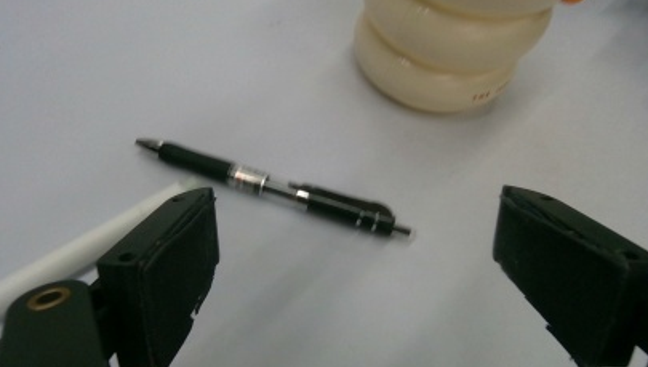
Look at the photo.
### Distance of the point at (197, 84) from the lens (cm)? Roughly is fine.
around 21 centimeters

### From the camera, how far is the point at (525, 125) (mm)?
around 221 millimeters

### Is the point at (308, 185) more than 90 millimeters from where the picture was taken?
yes

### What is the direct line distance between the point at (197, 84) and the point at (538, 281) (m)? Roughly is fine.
around 0.20 meters

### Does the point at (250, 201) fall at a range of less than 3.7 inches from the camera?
no

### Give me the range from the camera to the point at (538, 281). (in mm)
around 78 millimeters

